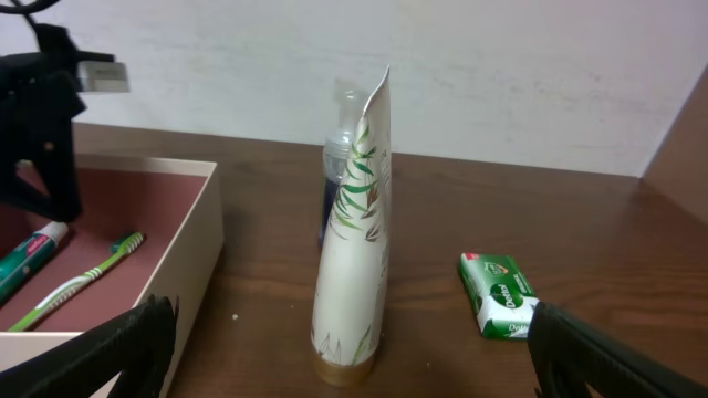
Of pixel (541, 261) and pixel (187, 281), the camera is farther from pixel (541, 261).
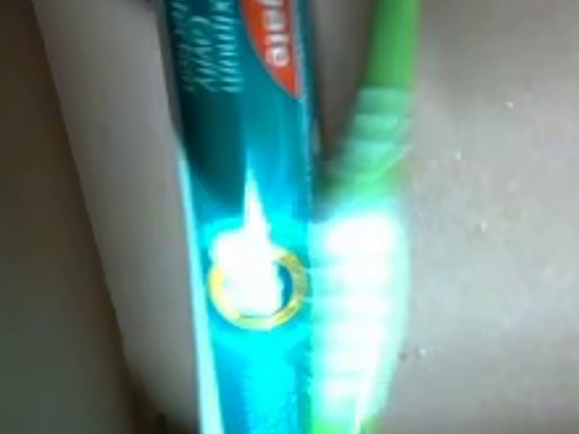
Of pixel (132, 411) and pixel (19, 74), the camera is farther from pixel (132, 411).
